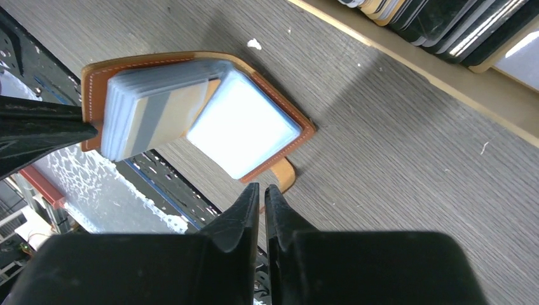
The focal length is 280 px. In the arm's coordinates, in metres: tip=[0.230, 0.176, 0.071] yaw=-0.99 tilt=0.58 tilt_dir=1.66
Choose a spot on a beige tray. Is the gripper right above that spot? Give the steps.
Beige tray: pixel (496, 95)
Where the gripper would land: (303, 140)
Offset right in the image ≈ 0.086 m
Offset up in the image ≈ 0.061 m
Image right, in the arm's axes = (cos(yaw), sin(yaw)) = (cos(-0.99), sin(-0.99)) = (0.549, -0.836)
Image up, in the arm's axes = (-sin(yaw), cos(yaw)) = (0.836, 0.549)
Move = offset right × image right + offset up × image up = 0.086 × (0.549, -0.836) + 0.061 × (0.836, 0.549) = (0.098, -0.038) m
Target = tip + move = (0.230, 0.176) + (0.098, -0.038) = (0.328, 0.138) m
Length of the move = √(0.098² + (-0.038)²) = 0.105 m
Lined up (within 0.02 m)? 0.105 ≥ 0.02, so no
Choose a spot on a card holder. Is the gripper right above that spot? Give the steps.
Card holder: pixel (98, 72)
Where the gripper would land: (303, 140)
Offset right in the image ≈ -0.076 m
Offset up in the image ≈ 0.059 m
Image right, in the arm's axes = (cos(yaw), sin(yaw)) = (cos(-0.99), sin(-0.99)) = (0.549, -0.836)
Image up, in the arm's axes = (-sin(yaw), cos(yaw)) = (0.836, 0.549)
Move = offset right × image right + offset up × image up = -0.076 × (0.549, -0.836) + 0.059 × (0.836, 0.549) = (0.008, 0.096) m
Target = tip + move = (0.230, 0.176) + (0.008, 0.096) = (0.238, 0.272) m
Length of the move = √(0.008² + 0.096²) = 0.096 m
Lined up (within 0.02 m)? 0.096 ≥ 0.02, so no
